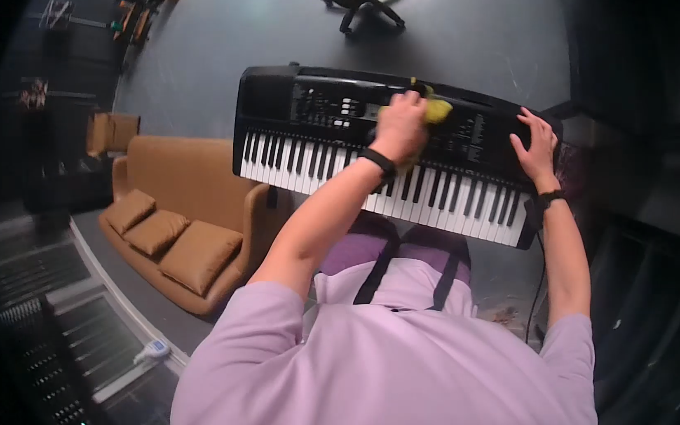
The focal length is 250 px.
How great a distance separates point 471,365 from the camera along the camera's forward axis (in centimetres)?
23.9

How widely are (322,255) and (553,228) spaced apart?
0.42 metres

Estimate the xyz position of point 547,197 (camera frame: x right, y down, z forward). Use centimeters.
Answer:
(42.0, -2.3, 38.7)

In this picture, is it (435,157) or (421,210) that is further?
(421,210)

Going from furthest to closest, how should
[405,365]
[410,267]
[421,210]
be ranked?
1. [421,210]
2. [410,267]
3. [405,365]

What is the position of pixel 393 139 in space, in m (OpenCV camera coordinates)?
(0.097, -0.133, 0.442)

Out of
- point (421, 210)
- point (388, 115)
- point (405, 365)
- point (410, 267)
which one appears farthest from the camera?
point (421, 210)

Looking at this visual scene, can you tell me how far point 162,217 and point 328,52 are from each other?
1.71m

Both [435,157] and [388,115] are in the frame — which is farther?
[435,157]

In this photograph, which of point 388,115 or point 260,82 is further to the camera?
point 260,82

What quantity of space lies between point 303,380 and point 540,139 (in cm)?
60.2

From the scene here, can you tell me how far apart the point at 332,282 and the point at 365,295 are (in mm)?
133

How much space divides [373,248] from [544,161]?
0.46 m

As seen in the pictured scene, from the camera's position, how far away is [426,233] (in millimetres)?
823

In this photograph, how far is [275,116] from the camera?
0.66m

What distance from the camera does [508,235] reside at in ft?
1.80

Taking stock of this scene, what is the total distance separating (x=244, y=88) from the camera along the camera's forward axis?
26.43 inches

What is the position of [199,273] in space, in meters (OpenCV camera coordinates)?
(-0.712, 0.313, 1.107)

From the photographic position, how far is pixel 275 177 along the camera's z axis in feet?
2.39

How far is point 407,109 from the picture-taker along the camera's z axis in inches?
17.61

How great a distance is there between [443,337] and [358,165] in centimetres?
29.7

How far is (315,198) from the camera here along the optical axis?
393 mm

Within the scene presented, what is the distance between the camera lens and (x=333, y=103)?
58.7 cm
